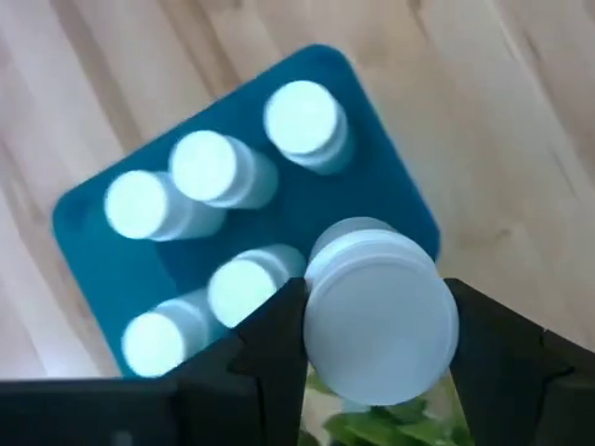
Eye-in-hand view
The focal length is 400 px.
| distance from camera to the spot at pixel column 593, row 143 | 0.230 metres. |
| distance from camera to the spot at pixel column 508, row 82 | 0.241 metres. |
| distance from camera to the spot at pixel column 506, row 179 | 0.242 metres. |
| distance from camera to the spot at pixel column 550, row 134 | 0.236 metres. |
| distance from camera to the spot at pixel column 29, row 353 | 0.324 metres. |
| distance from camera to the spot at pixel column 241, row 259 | 0.206 metres. |
